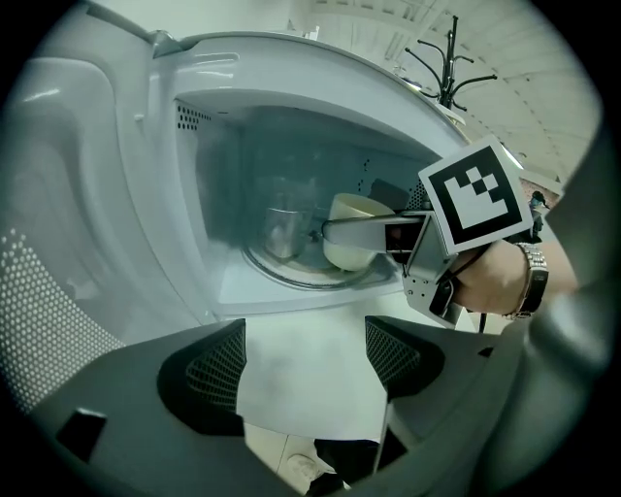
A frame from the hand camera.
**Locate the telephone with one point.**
telephone not found

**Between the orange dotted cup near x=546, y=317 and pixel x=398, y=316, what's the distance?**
not found

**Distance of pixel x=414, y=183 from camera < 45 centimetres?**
yes

